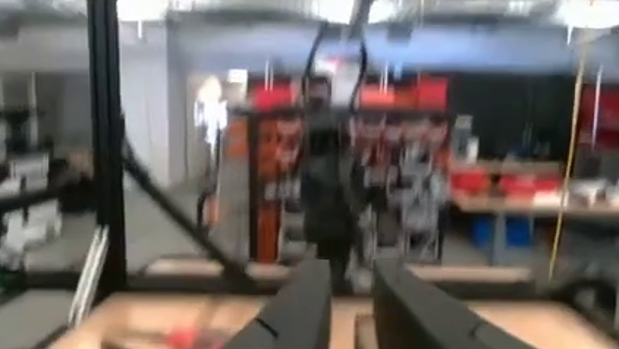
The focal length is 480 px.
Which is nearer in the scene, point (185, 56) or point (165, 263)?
point (165, 263)

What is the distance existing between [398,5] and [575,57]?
1.527m

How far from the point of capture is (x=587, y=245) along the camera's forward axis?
9.260ft

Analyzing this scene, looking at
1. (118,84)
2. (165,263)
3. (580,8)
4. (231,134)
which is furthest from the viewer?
(580,8)

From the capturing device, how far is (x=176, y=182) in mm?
4257

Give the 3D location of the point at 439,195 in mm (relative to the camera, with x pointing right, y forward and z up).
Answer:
(579, 2137, -97)

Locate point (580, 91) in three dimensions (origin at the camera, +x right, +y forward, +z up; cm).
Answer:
(217.2, 387.5, 66.3)

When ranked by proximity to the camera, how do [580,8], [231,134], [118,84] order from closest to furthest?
[118,84]
[231,134]
[580,8]

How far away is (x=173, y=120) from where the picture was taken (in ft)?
13.987

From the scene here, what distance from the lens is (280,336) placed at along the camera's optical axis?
6.8 cm

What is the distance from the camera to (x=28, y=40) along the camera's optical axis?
13.860 ft

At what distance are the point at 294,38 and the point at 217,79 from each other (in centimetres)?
76.3

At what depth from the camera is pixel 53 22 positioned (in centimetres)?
422.4

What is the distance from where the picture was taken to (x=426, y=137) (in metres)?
2.133

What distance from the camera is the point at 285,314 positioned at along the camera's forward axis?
0.075 metres

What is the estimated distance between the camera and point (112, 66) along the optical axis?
699 millimetres

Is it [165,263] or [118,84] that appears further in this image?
[165,263]

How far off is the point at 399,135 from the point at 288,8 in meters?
2.511

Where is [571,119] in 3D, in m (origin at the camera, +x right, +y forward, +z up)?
(2.187, 4.023, 0.457)

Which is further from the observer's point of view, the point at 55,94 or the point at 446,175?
the point at 55,94

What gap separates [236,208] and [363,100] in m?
0.916

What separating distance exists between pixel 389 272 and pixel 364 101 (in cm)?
209.4

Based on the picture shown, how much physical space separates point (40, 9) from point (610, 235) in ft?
15.589
